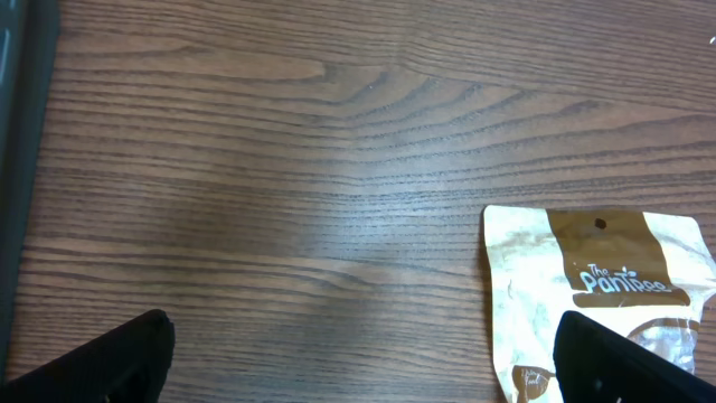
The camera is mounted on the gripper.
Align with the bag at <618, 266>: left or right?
right
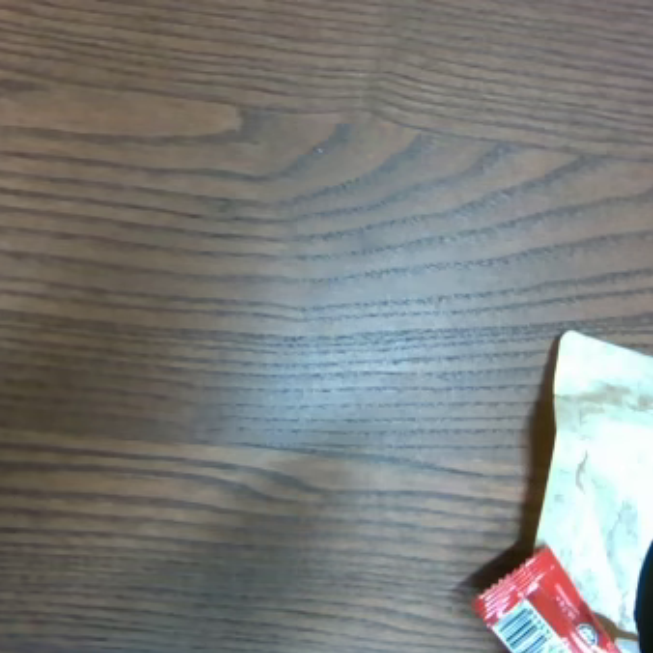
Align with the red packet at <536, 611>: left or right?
right
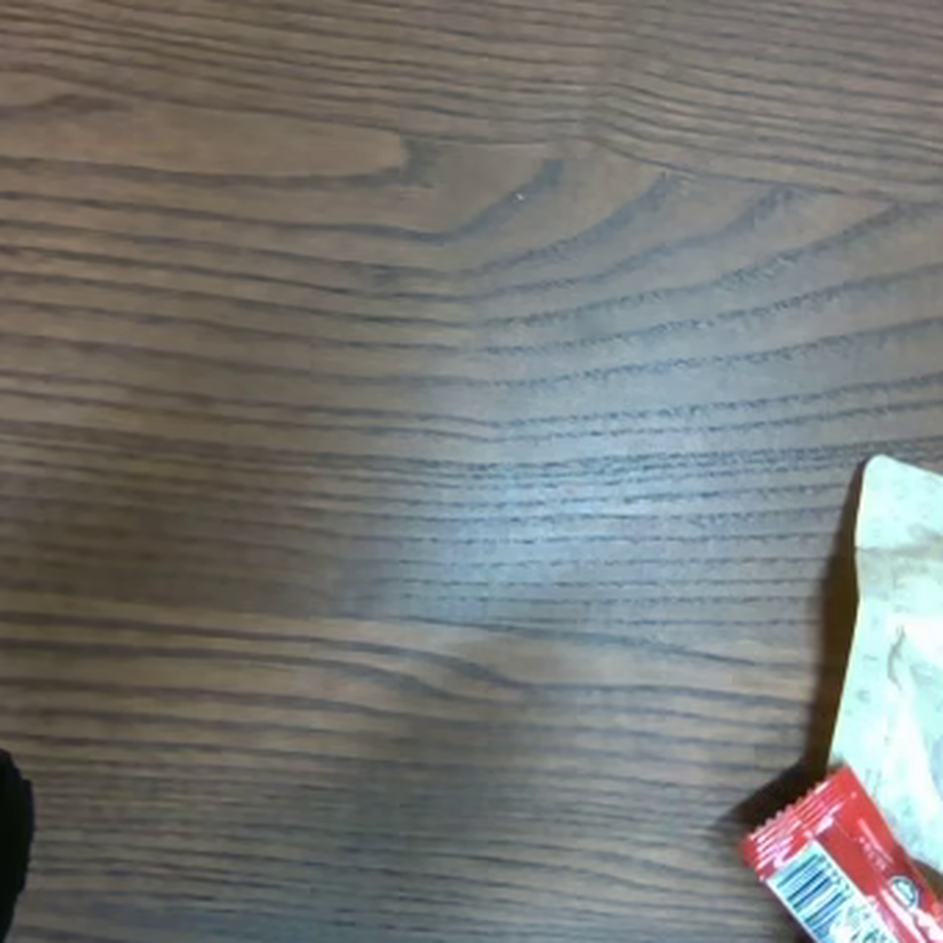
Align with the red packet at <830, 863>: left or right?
right
